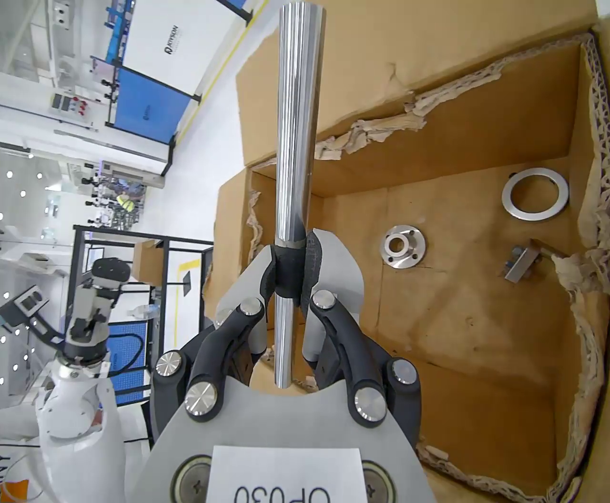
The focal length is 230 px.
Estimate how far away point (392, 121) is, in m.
0.169
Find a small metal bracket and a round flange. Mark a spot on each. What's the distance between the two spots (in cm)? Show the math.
Small metal bracket: at (522, 262), depth ≈ 19.3 cm
Round flange: at (401, 246), depth ≈ 29.0 cm
Offset across the image ≈ 7.3 cm
Depth offset = 29.0 − 19.3 = 9.7 cm
Straight-line distance = √(offset across the image² + depth offset²) = √(7.3² + 9.7²) = 12.1 cm
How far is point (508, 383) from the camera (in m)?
0.197
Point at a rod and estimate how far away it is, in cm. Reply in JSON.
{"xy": [298, 119], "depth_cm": 8.3}
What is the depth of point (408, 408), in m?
0.063
